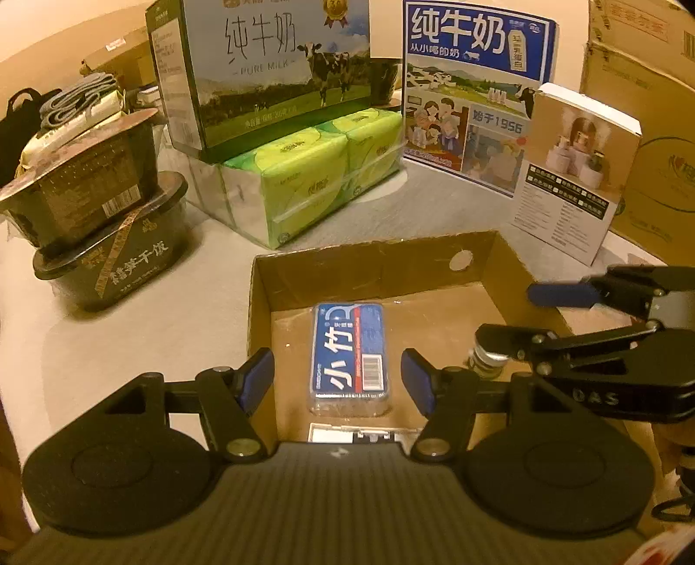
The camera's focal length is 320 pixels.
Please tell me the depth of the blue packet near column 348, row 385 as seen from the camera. About 197 millimetres from the camera.
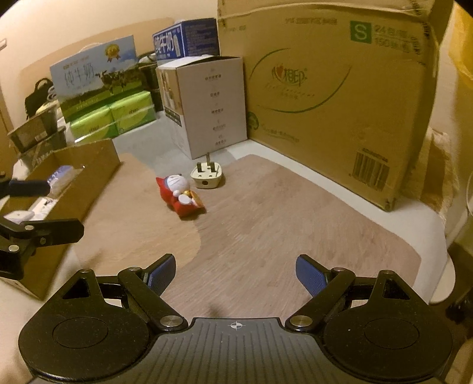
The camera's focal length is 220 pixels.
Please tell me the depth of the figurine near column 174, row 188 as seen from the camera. About 293 millimetres from the camera.
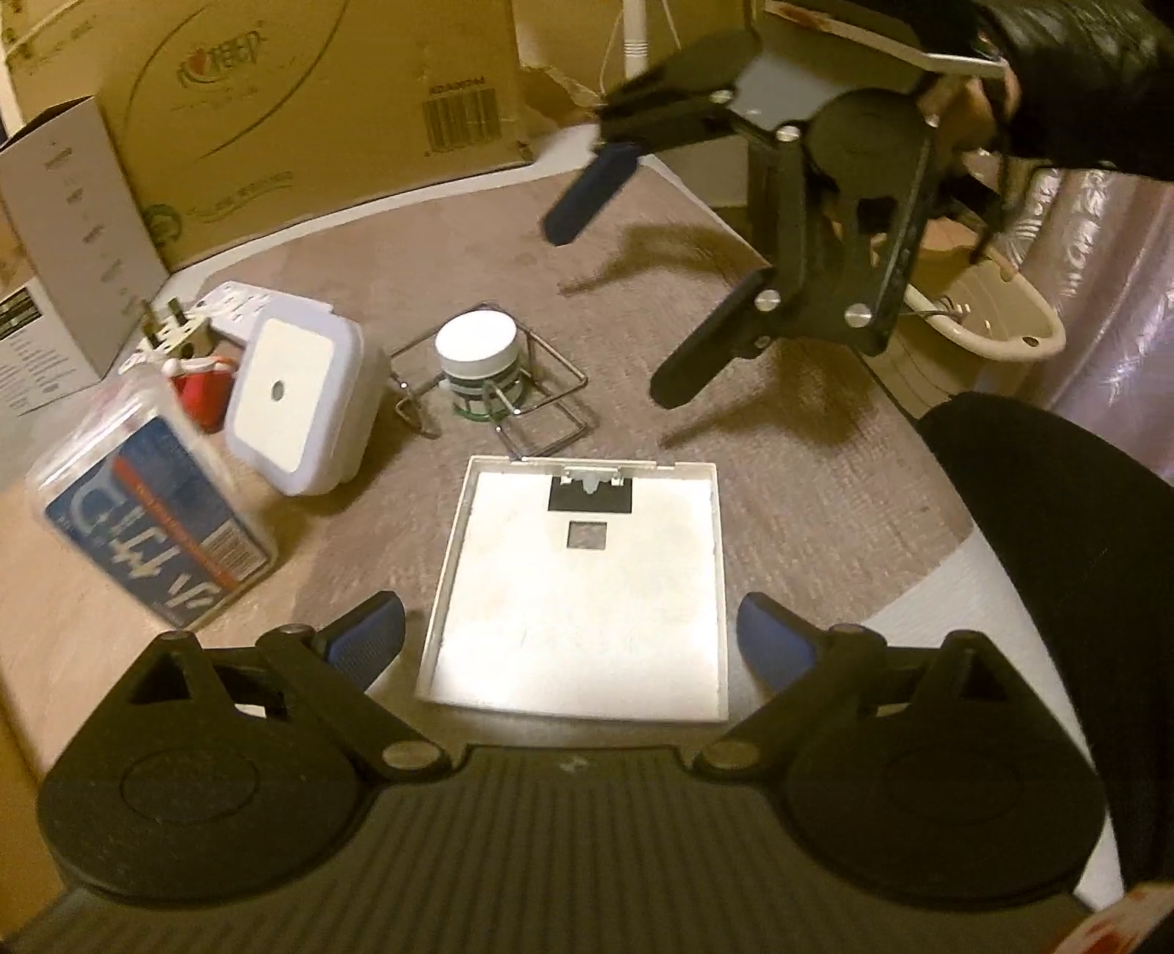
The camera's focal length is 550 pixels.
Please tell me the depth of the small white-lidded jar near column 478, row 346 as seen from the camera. About 192 millimetres from the camera.
